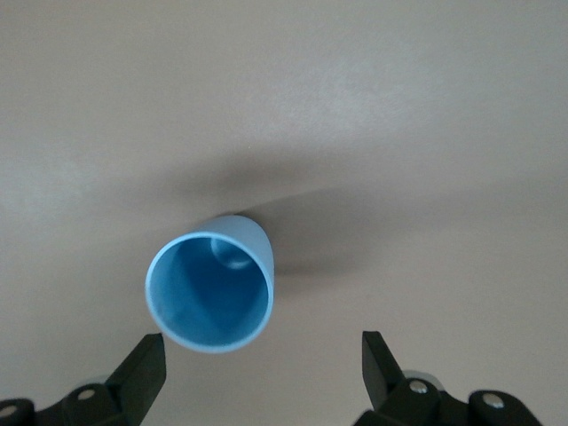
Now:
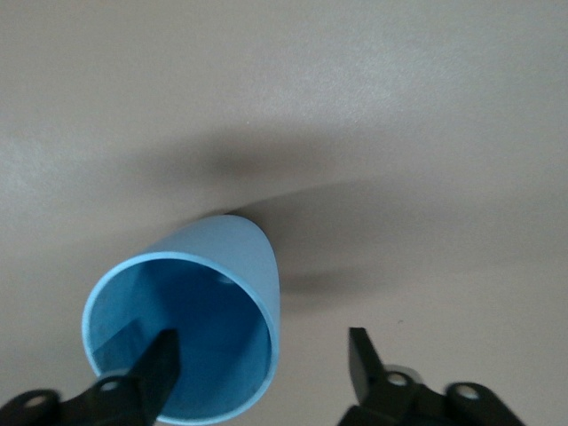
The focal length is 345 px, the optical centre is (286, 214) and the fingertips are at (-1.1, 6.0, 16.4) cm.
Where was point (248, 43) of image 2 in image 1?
[249, 90]
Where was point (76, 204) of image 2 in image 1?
[119, 209]
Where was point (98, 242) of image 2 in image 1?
[135, 239]
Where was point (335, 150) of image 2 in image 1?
[322, 164]
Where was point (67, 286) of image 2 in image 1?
[111, 274]
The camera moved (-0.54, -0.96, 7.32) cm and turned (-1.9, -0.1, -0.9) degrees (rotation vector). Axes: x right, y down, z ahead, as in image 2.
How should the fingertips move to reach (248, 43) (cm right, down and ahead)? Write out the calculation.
In image 1: (249, 90)
Lens distortion: small
With the camera's turn undone = (249, 90) rotated by (1.9, 0.1, 0.9) degrees = (251, 76)
Disparity in y = 76 - 43 = 33 px
Pixels from centre = 76 - 214 = -138 px
Depth = (focal length · move down - pixels from centre · move ahead) / disparity = (345 · (-0.96) - (-138) · 7.32) / 33 = (-331.2 - (-1010.16)) / 33 = 678.96 / 33 = 20.6 cm
Right of the camera = (x - centre x) · depth / focal length = (248 - 286) · 20.6 / 345 = -2.3 cm
Down from the camera = (y - centre y) · depth / focal length = (43 - 214) · 20.6 / 345 = -10.2 cm
From the fingertips = (right, down, depth) - fingertips = (-2.3, -10.2, 20.6) - (-1.1, 6.0, 16.4) = (-1.2, -16.2, 4.2) cm
If I closed now, would that point be between the fingertips? no
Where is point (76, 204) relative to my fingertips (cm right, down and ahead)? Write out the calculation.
In image 1: (119, 209)
Lens distortion: small
With the camera's turn undone = (119, 209) rotated by (1.9, 0.1, 0.9) degrees = (120, 195)
Disparity in x = 120 - 76 = 44 px
Pixels from centre = 120 - 286 = -166 px
Depth = (focal length · move right - pixels from centre · move ahead) / disparity = (345 · (-0.54) - (-166) · 7.32) / 44 = (-186.3 - (-1215.12)) / 44 = 1028.82 / 44 = 23.4 cm
Right of the camera ≈ -14.4 cm
Down from the camera ≈ -0.7 cm
From the fingertips = (right, down, depth) - fingertips = (-14.4, -0.7, 23.4) - (-1.1, 6.0, 16.4) = (-13.3, -6.7, 7.0) cm
If I closed now, would that point be between the fingertips? no
